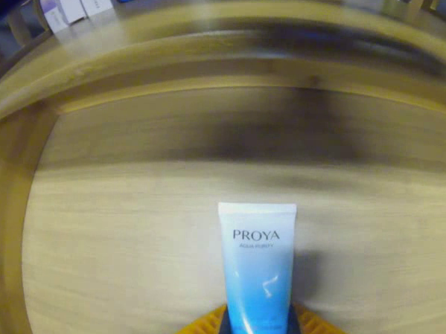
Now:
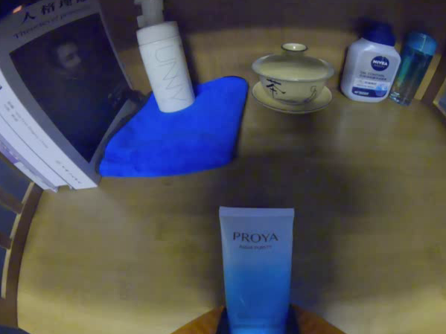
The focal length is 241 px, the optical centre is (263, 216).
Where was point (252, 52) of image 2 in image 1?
out of view
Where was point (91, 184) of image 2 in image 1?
[109, 7]
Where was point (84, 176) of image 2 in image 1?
[107, 0]
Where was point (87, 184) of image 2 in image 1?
[105, 8]
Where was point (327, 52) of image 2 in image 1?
out of view
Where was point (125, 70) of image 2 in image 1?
out of view
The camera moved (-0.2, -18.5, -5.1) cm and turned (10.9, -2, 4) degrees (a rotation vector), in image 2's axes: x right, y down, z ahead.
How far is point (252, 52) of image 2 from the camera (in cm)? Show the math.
Match in image 1: out of view, so can't triangulate
Depth ≈ 21.0 cm
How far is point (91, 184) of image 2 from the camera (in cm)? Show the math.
Match in image 1: (109, 7)
Lens distortion: too large to triangulate
Depth ≈ 19.7 cm
